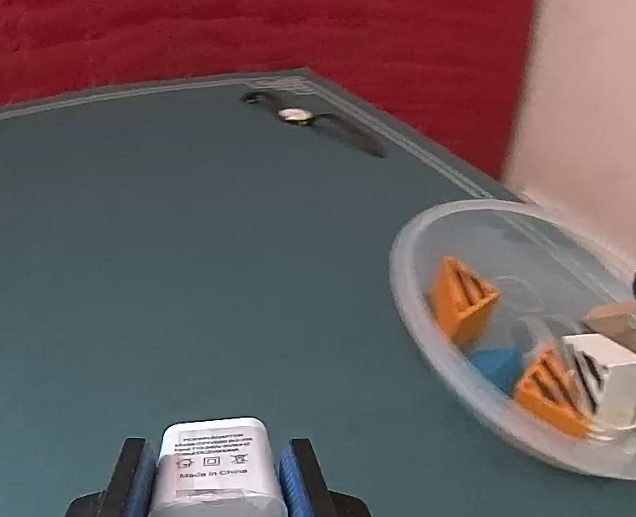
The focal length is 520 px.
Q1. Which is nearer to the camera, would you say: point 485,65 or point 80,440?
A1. point 80,440

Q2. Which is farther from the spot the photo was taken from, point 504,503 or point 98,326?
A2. point 98,326

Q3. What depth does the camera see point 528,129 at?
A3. 983 mm

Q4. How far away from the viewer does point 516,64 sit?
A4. 905 mm

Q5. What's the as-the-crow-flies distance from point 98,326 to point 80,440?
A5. 73 mm

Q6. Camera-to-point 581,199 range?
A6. 907 mm

